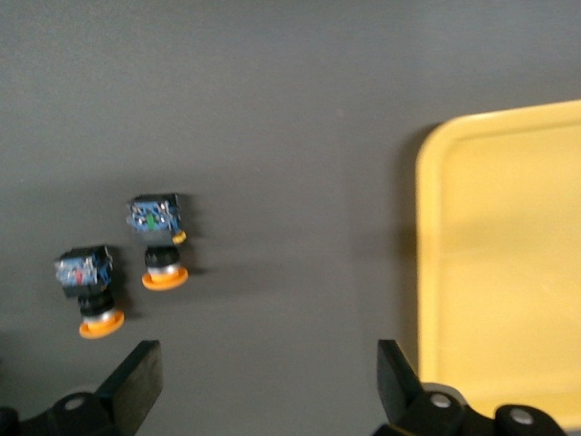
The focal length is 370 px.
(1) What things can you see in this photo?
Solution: Two small button-like electrical parts, a yellow tray, black gripper fingers and a grey surface.
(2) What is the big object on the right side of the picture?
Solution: It looks like a shallow yellow tray with rounded corners.
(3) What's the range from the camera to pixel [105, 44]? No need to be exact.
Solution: 280 mm
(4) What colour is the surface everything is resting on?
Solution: Grey.
